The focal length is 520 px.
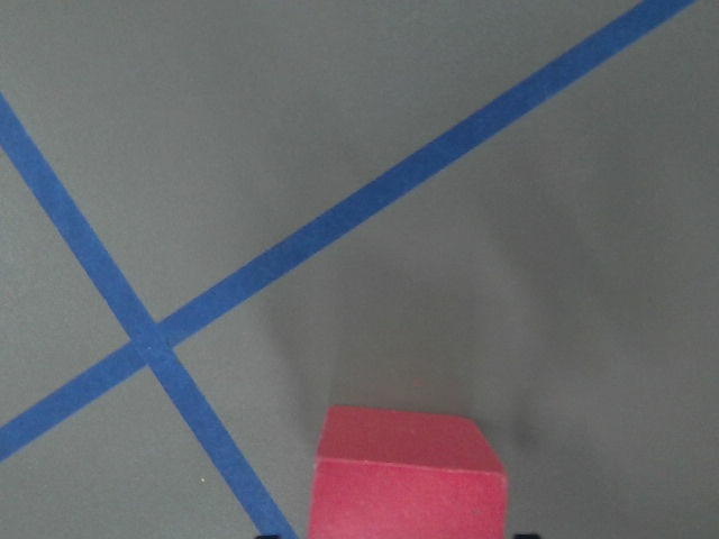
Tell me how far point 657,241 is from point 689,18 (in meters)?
0.078

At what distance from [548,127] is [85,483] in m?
0.204

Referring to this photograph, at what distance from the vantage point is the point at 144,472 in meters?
0.183

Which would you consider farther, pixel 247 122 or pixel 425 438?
pixel 247 122

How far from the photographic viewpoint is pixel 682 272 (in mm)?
181

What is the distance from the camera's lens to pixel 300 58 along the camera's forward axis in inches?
7.07

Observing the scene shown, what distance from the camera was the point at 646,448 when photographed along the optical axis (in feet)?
0.598

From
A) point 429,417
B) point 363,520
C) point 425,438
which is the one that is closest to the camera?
point 363,520

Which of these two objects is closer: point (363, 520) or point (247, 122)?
point (363, 520)

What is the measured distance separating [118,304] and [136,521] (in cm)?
7.7

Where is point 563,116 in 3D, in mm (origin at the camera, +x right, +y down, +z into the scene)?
(70, -54, 180)

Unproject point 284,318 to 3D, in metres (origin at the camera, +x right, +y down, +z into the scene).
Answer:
(-0.026, 0.016, 0.182)

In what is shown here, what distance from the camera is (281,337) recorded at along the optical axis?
18.2cm

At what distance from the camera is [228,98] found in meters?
0.180

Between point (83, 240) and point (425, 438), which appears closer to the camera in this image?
point (425, 438)

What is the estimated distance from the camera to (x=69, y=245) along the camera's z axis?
0.182m

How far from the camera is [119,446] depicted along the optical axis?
0.183m

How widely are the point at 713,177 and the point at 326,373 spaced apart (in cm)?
15.1

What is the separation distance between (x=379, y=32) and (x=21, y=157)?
131mm

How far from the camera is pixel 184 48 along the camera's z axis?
180 mm

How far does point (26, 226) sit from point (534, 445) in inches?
7.60

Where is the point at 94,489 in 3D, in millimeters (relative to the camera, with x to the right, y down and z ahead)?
(-93, 77, 184)

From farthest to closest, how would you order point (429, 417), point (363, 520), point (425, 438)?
point (429, 417)
point (425, 438)
point (363, 520)
